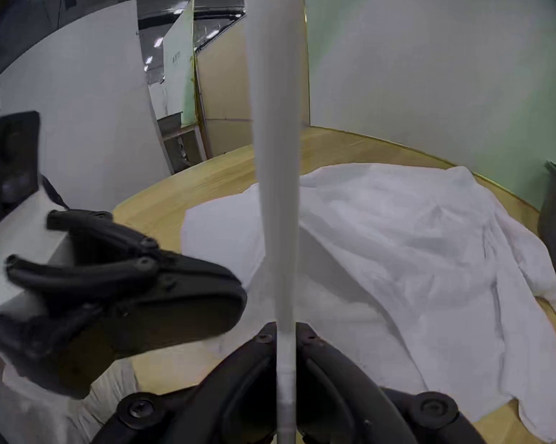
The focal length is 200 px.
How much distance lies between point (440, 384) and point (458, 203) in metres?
0.308

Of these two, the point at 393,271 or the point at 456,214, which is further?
the point at 456,214

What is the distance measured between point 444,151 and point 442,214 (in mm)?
356

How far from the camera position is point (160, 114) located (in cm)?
226.3

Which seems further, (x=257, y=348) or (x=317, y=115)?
(x=317, y=115)

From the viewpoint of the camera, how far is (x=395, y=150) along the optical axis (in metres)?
0.519

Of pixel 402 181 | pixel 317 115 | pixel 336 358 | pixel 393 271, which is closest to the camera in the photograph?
pixel 336 358

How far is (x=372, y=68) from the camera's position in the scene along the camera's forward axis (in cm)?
48.9

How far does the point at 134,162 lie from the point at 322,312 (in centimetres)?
163.1

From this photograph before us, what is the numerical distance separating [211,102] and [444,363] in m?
1.898

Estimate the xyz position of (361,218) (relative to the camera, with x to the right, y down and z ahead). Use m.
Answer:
(0.114, -0.006, 0.264)

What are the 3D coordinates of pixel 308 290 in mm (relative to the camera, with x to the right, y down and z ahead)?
(30, 67, 189)

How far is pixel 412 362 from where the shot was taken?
11.3cm

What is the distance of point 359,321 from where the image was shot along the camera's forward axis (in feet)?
0.507

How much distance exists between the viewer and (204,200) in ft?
1.230

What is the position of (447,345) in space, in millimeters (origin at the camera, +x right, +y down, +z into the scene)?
(147, 104, 111)

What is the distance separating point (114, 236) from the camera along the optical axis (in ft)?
0.219

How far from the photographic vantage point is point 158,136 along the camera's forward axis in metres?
1.296

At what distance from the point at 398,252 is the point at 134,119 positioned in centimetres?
164.1

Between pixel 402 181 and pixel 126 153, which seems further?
pixel 126 153

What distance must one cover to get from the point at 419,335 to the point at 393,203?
210 millimetres

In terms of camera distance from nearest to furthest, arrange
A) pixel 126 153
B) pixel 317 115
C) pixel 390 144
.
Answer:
1. pixel 390 144
2. pixel 317 115
3. pixel 126 153

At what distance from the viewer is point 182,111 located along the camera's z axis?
174.2 cm
